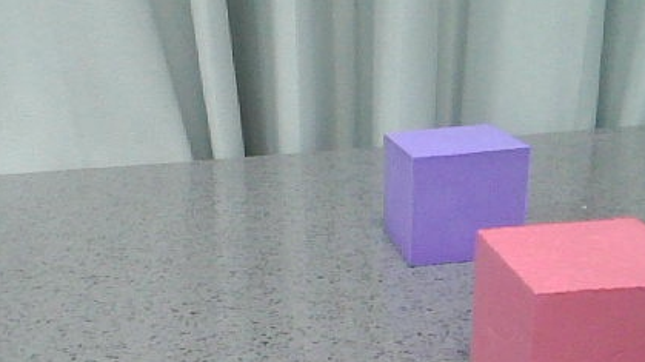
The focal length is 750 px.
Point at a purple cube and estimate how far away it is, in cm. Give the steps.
Location: (454, 193)
Edge pixels: (384, 195), (527, 195)
Size in pixels = 527 - 384 = 143 px
Actual size ≈ 8.0 cm
Depth = focal length · actual size / size in pixels = 750 · 8.0 / 143 = 42.0 cm
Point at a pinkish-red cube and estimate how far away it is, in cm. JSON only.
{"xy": [593, 335], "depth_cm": 23.4}
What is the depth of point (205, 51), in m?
0.60
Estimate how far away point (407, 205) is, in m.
0.40
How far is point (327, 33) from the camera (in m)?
0.63
